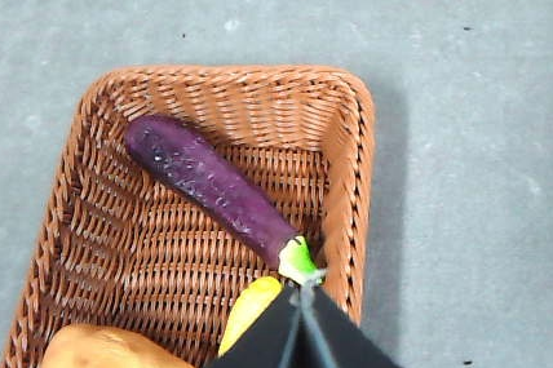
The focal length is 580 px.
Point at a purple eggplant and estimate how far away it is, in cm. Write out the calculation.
Position in the image: (207, 182)
Opposite edges: (211, 215), (242, 175)
Size in the image = √((242 − 211)² + (215 − 175)²) = 51 px
Actual size ≈ 3.1 cm
Depth = focal length × actual size / size in the image = 580 × 3.1 / 51 = 35.3 cm
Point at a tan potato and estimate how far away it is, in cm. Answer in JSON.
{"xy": [106, 367], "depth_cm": 30.4}
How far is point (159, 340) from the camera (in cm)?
36.7
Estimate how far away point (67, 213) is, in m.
0.358
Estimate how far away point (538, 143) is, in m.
0.393
